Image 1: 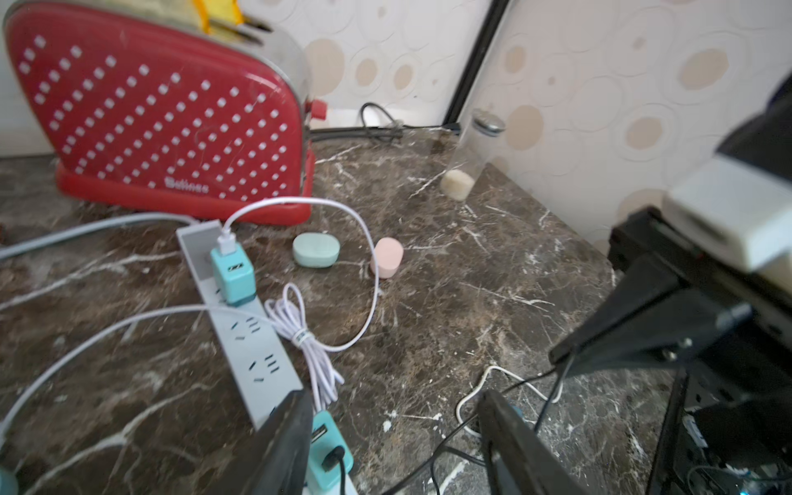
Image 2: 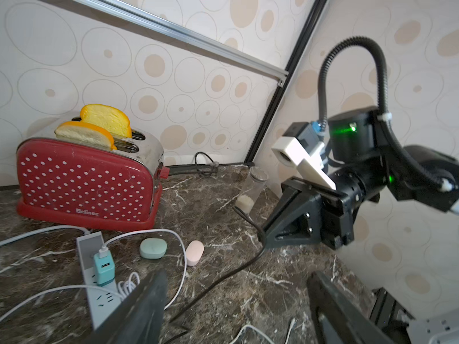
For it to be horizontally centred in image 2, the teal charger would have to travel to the right.
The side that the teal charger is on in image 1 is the left.
